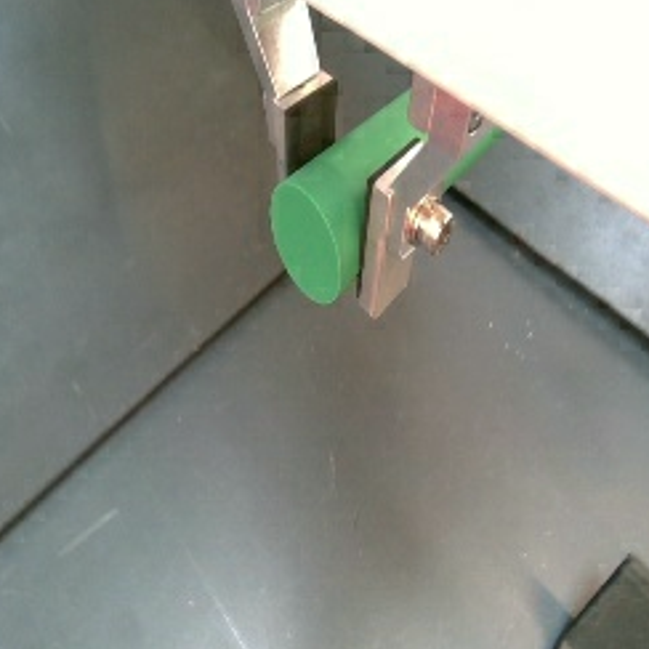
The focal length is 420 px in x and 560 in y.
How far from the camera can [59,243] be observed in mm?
200

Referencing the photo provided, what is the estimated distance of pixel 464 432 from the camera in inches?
9.09

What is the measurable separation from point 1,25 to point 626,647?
0.334 metres

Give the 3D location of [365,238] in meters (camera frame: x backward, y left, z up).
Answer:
(-0.139, -0.014, 0.021)

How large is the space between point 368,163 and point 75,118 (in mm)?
154

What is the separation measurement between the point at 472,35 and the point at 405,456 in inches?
7.06

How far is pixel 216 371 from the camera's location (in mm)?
243

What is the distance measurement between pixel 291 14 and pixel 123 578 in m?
0.194

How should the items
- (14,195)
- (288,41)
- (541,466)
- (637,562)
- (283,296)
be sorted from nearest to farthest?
(288,41) → (637,562) → (14,195) → (541,466) → (283,296)

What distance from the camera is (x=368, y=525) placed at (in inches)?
8.16

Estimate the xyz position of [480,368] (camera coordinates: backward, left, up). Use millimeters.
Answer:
(-249, -92, -20)

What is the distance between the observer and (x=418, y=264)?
28.3 cm

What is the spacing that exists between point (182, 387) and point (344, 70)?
0.617 feet

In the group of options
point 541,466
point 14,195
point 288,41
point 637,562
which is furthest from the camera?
point 541,466

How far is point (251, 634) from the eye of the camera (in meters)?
0.184

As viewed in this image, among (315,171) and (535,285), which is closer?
(315,171)

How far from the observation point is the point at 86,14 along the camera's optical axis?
0.201 metres

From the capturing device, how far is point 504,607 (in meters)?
0.192

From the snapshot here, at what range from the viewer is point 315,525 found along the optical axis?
0.677ft

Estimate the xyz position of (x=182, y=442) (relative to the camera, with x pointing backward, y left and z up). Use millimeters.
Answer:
(-223, 77, -48)

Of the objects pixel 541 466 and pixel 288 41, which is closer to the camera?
pixel 288 41

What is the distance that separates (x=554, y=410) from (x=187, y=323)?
0.212m

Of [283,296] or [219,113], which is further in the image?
[283,296]
